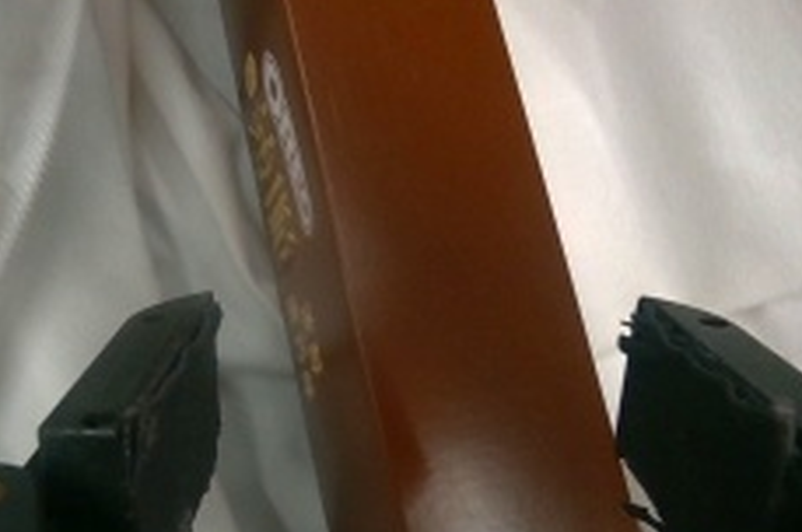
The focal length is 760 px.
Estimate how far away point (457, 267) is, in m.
0.15
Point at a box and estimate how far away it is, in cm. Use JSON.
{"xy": [429, 281], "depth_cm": 14.5}
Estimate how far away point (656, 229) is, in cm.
21.5
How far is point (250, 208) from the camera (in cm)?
19.5
